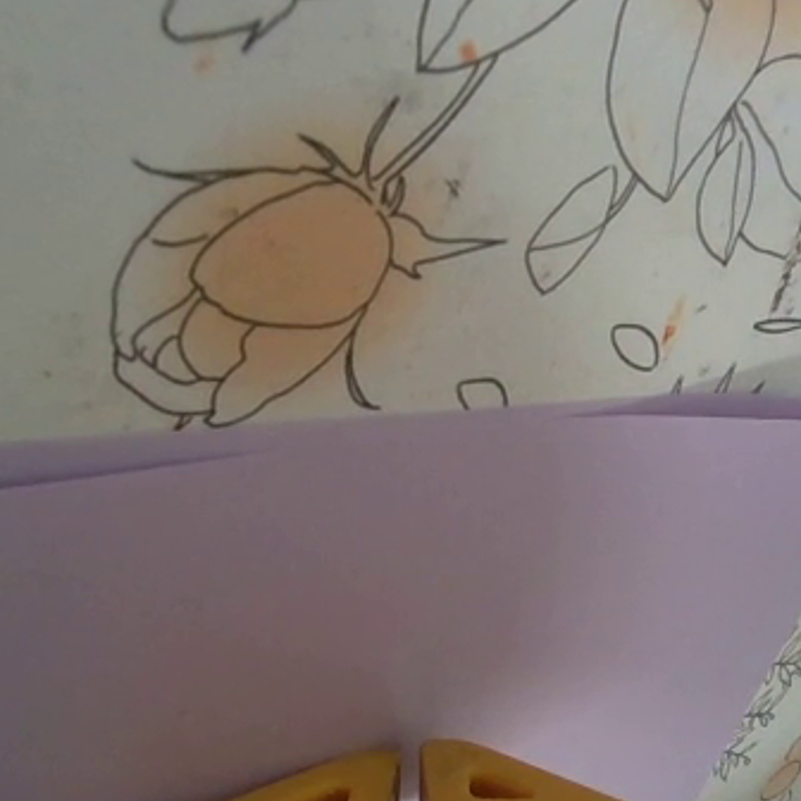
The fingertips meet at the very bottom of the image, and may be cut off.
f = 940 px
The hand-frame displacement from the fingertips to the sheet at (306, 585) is 0.3 in left, 1.2 in up and 0.3 in back.
